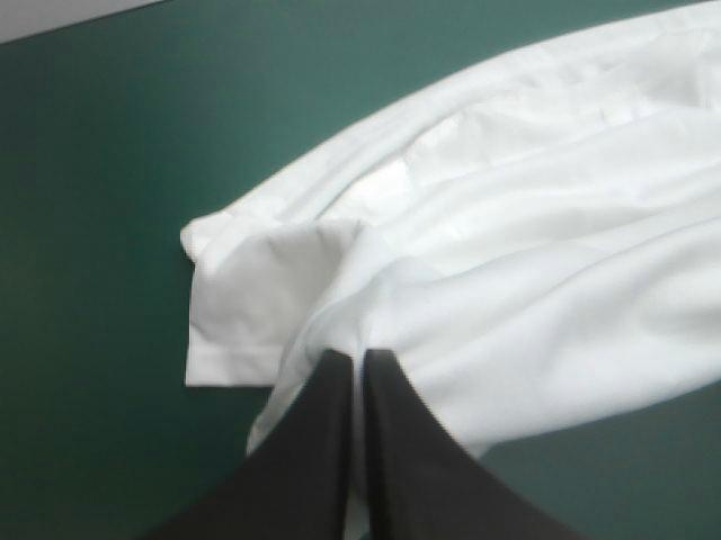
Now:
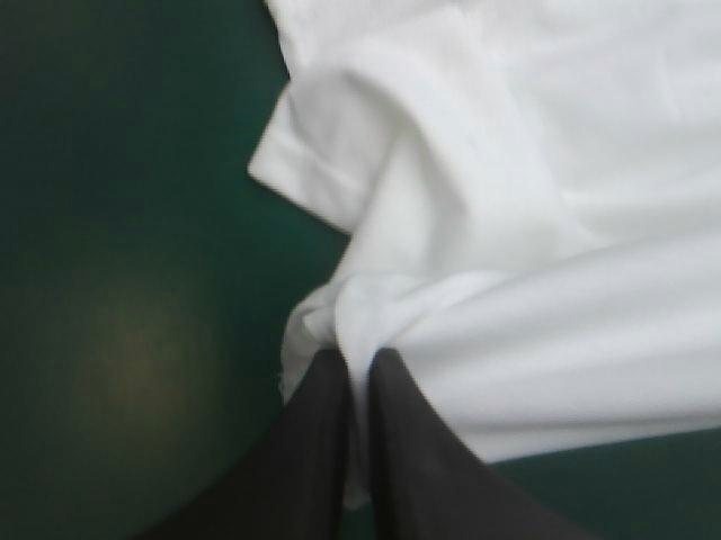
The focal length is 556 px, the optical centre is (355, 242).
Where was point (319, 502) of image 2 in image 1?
on the gripper
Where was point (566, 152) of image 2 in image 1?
out of view
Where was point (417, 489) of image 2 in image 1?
on the gripper
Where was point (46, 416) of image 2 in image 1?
out of view
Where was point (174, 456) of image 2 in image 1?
out of view
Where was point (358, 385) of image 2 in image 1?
moved
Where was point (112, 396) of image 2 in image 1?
out of view
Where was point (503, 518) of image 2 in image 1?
on the gripper
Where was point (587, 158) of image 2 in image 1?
out of view
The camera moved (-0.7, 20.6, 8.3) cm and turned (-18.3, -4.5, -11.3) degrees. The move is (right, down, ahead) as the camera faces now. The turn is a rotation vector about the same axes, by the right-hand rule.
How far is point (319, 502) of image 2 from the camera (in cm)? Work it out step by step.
In image 1: it moves with the camera, so can't triangulate
Estimated depth ≈ 6.6 cm
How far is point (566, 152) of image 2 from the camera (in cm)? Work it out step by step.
In image 1: out of view, so can't triangulate
Estimated depth ≈ 20.2 cm
